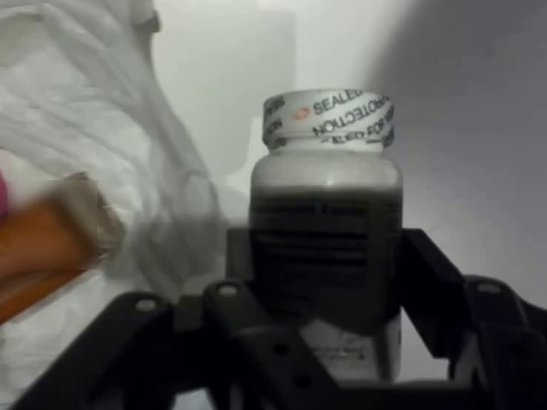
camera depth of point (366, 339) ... 155 millimetres
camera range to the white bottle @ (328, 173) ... 150 millimetres
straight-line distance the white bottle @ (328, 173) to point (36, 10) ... 174 millimetres
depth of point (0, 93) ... 266 millimetres
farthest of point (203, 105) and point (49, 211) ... point (203, 105)
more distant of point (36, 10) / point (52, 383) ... point (36, 10)
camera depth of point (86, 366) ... 96 millimetres
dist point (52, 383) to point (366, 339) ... 90 millimetres
